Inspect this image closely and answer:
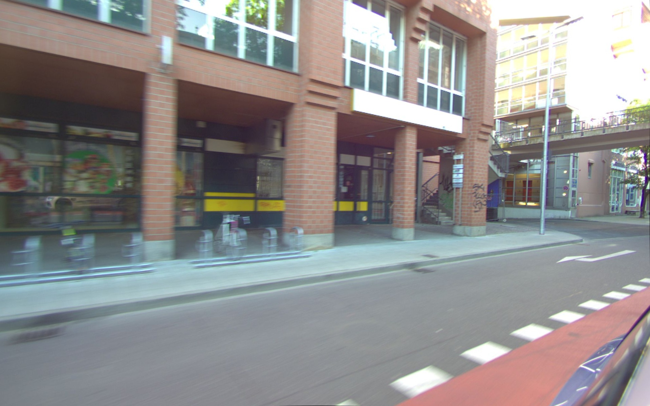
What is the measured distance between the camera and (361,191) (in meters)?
18.4

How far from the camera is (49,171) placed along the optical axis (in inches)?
439

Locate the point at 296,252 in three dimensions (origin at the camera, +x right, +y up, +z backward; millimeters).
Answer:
(-594, -1260, -8164)

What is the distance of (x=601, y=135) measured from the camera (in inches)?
789

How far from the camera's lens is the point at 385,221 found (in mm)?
15949

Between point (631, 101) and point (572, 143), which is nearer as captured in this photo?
point (572, 143)

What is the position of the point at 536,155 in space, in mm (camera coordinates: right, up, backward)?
(16476, 3223, -25695)

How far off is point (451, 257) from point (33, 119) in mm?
11278

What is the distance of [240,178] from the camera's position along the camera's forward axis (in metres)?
11.9

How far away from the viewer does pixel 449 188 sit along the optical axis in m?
17.3

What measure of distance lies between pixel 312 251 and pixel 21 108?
8282 millimetres

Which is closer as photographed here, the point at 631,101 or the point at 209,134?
the point at 209,134

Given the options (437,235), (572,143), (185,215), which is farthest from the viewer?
(572,143)

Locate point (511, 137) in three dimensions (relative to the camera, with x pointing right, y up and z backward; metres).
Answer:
(15.74, 4.89, -27.71)

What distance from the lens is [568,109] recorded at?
28.2 meters

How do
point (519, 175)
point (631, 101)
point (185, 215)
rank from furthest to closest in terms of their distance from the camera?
point (519, 175), point (631, 101), point (185, 215)

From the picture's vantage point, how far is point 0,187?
27.8ft

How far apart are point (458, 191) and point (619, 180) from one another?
106 ft

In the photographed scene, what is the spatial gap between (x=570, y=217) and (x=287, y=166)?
2838 centimetres

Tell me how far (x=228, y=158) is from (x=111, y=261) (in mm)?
5742

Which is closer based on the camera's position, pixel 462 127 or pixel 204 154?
pixel 204 154

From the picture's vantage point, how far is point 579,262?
334 inches

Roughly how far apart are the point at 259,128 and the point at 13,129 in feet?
21.0
